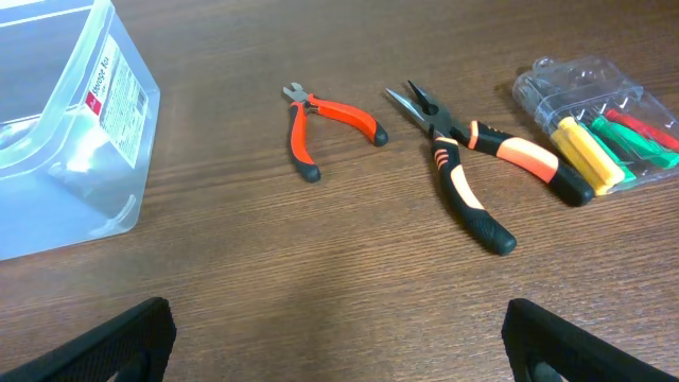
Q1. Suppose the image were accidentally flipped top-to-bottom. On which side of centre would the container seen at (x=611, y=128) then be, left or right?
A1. right

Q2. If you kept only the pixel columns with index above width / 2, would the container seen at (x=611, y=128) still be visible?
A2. yes

